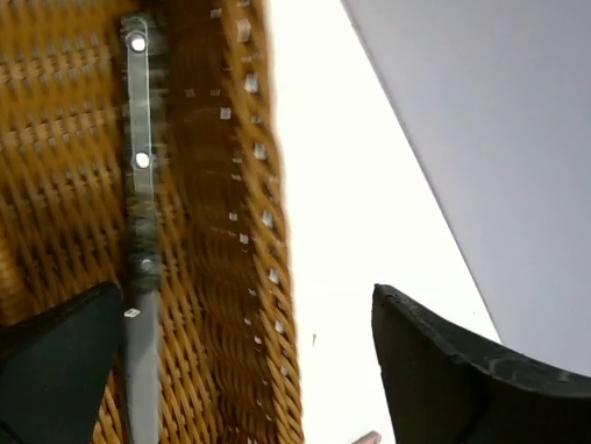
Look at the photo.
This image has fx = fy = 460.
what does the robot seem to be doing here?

reaching toward a wicker basket

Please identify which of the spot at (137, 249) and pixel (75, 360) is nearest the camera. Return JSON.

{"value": "pixel (75, 360)"}

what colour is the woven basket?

it's a golden brown.

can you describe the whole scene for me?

a brown wicker basket fills the left side, with a long, thin grey and clear item with round holes or studs lying in it. to the right is a bright white surface with a grey area beyond it. two dark gripper fingers poke in from the bottom, and a bit of something pinkish shows at the bottom edge.

